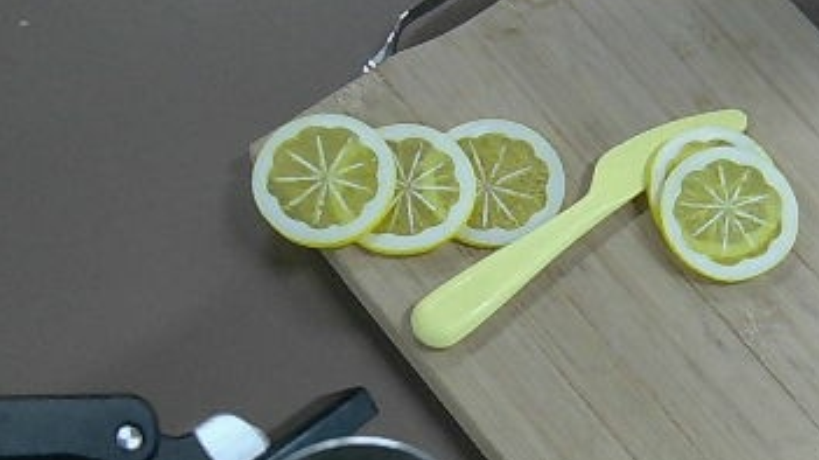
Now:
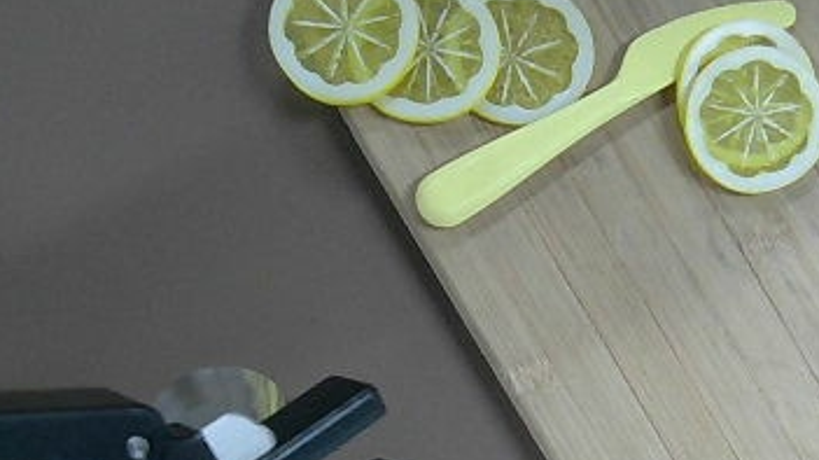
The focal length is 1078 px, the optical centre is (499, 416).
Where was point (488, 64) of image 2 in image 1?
[465, 194]
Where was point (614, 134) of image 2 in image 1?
[595, 243]
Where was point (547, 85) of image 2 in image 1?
[524, 207]
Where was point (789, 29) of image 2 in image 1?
[744, 131]
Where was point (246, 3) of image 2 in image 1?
[226, 176]
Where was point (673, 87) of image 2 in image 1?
[644, 194]
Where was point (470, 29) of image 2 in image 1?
[444, 165]
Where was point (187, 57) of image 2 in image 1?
[176, 228]
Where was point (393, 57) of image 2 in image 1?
[374, 197]
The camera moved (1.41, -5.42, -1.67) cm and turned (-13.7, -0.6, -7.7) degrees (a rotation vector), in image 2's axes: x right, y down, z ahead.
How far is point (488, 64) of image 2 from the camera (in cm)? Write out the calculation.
Match in image 1: (465, 194)
Lens distortion: small
Corrected for the turn = (465, 194) rotated by (13.7, 0.6, 7.7) degrees = (525, -96)
Disparity in y = -96 − 64 = -160 px
Pixels from centre = -96 − 416 = -512 px
Depth = (focal length × move down − pixels from centre × move ahead) ÷ disparity = (1078 × (-5.42) − (-512) × (-1.67)) ÷ (-160) = (-5842.76 − 855.04) ÷ (-160) = -6697.8 ÷ (-160) = 41.9 cm
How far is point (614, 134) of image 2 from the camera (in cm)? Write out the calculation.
Match in image 1: (595, 243)
Lens distortion: small
Corrected for the turn = (595, 243) rotated by (13.7, 0.6, 7.7) degrees = (656, -20)
Disparity in y = -20 − 134 = -154 px
Pixels from centre = -20 − 416 = -436 px
Depth = (focal length × move down − pixels from centre × move ahead) ÷ disparity = (1078 × (-5.42) − (-436) × (-1.67)) ÷ (-154) = (-5842.76 − 728.12) ÷ (-154) = -6570.88 ÷ (-154) = 42.7 cm
